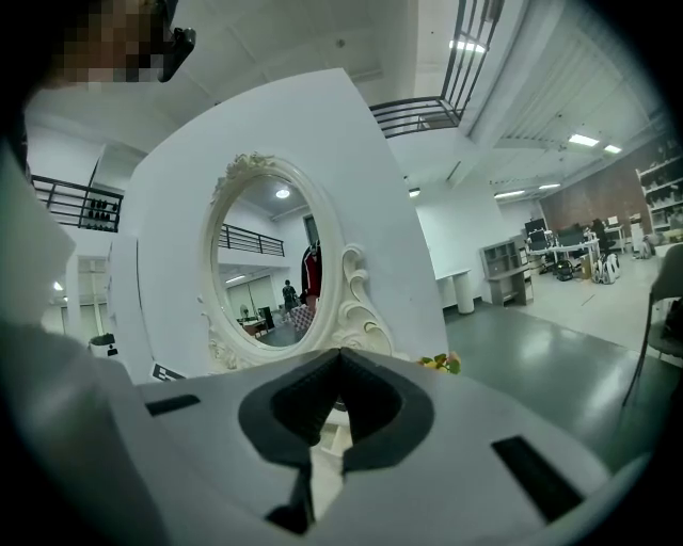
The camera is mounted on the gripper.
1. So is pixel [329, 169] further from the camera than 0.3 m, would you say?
yes
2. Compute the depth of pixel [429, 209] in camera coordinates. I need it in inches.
Roughly 112.4 in from the viewpoint.
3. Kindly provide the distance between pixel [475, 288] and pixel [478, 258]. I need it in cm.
roughly 60.0 cm
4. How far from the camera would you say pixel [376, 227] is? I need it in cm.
Estimated at 39.0 cm.
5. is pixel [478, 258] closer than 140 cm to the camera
no
